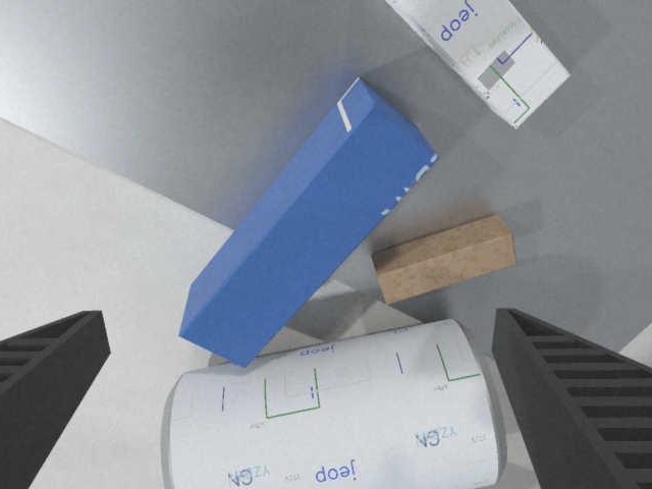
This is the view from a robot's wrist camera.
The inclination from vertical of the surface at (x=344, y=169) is 90 deg.
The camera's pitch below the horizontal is 59 deg.
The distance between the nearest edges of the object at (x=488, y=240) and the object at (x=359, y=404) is 1.3 centimeters.
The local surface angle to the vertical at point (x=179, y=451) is 35 deg.
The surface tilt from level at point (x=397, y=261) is 90 deg.
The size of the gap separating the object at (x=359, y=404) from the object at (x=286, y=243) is 0.6 centimeters.
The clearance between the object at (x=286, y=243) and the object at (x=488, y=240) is 2.3 centimeters.
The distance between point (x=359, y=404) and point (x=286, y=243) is 6.4 centimeters.
